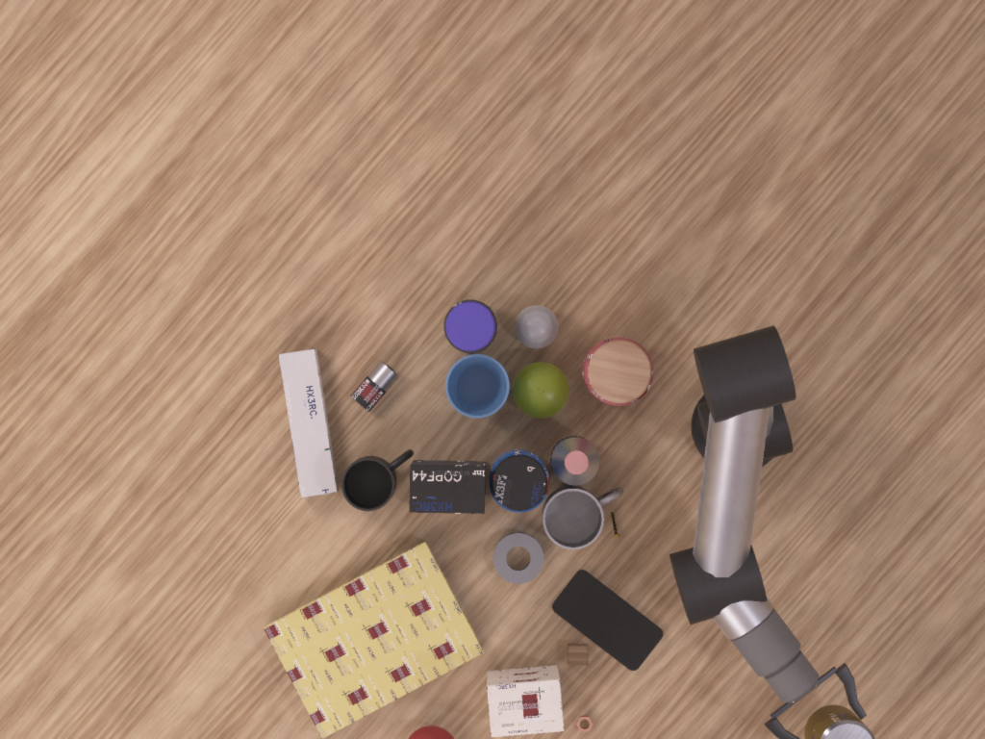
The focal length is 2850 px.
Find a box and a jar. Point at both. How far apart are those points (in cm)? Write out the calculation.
Box: pixel (524, 700), depth ≈ 358.0 cm
Jar: pixel (470, 326), depth ≈ 361.2 cm
Difference across the image ≈ 47.6 cm
Depth difference = 361.2 − 358.0 = 3.2 cm
Total distance = √(difference across the image² + depth difference²) = √(47.6² + 3.2²) = 47.7 cm
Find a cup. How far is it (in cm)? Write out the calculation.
Location: (477, 386)
Edge pixels: (445, 386), (508, 386)
Size in the image = 508 − 445 = 63 px
True size ≈ 8.1 cm
Depth = focal length × true size ÷ size in the image = 2850 × 8.1 ÷ 63 = 366.4 cm
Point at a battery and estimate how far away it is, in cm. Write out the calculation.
Location: (374, 386)
Edge pixels: (360, 403), (390, 368)
Size in the image = √((390 − 360)² + (403 − 368)²) = 46 px
True size ≈ 6.0 cm
Depth = focal length × true size ÷ size in the image = 2850 × 6.0 ÷ 46 = 371.7 cm
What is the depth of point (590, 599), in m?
3.74
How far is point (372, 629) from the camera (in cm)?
371.4
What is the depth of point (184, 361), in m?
3.75
